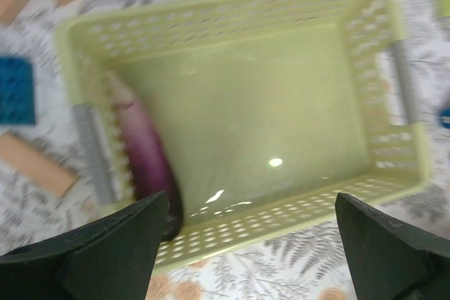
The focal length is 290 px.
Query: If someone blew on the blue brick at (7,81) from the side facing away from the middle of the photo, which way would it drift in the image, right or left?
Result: Right
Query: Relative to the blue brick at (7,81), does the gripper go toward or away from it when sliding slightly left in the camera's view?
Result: Toward
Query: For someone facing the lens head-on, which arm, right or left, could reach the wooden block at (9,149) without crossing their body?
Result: Right
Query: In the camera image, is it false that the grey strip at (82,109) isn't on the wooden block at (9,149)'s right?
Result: Yes
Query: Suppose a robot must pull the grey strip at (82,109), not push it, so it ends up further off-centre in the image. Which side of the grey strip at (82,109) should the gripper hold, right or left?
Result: Left
